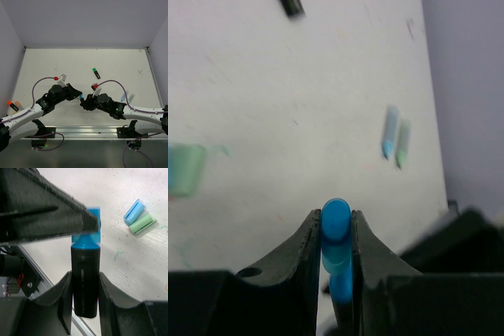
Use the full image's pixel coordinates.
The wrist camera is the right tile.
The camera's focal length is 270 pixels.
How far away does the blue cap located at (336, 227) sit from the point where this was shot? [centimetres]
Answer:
12.3 cm
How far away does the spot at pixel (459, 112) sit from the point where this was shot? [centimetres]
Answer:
66.7 cm
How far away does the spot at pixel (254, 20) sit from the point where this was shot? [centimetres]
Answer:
28.9 cm
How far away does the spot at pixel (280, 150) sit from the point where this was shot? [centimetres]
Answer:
30.5 cm
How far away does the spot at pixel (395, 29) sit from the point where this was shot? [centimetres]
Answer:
52.8 cm
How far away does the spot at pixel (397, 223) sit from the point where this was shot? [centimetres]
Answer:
48.7 cm
